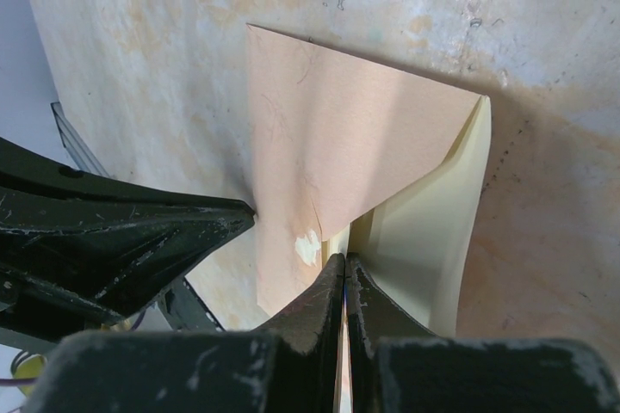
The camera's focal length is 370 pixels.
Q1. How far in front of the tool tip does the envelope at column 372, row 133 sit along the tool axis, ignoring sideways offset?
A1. 15 mm ahead.

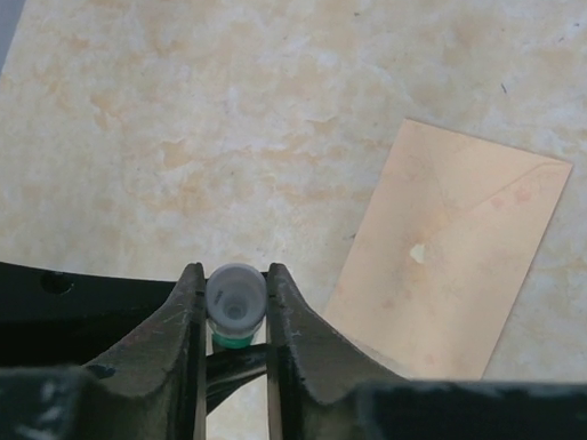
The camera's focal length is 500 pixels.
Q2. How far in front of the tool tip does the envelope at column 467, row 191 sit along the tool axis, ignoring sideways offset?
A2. 141 mm ahead.

